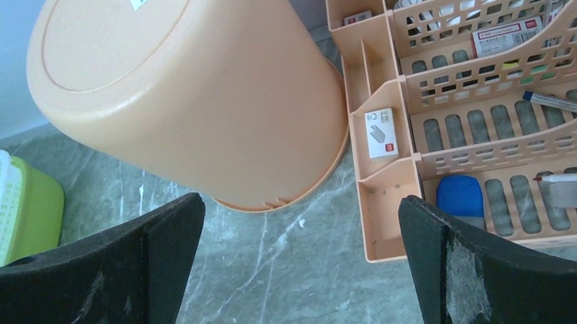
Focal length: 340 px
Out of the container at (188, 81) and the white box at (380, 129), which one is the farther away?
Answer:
The white box
